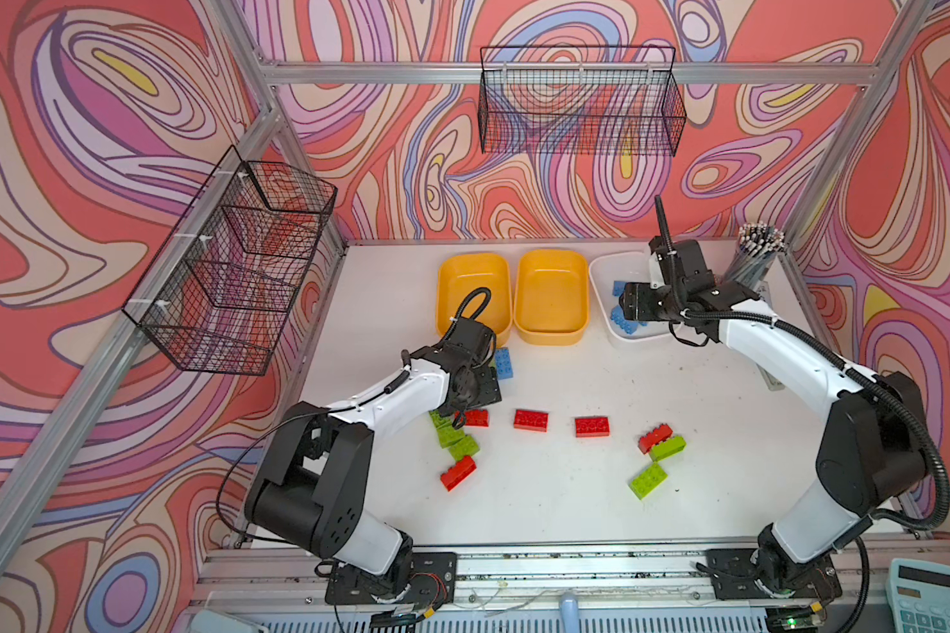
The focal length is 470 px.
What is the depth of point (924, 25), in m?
0.85
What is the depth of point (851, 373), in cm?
49.6
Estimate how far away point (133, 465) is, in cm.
64.0
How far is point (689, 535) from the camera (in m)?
0.80
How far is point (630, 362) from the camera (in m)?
0.99
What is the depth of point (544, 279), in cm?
115.5
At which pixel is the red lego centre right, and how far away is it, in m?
(585, 427), 0.901 m
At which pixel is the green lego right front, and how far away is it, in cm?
(647, 481), 83.4 cm
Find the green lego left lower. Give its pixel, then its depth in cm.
(467, 447), 86.9 cm
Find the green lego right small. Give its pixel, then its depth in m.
(672, 446), 0.867 m
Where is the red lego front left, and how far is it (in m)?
(456, 475), 0.824 m
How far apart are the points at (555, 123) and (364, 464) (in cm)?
81.6
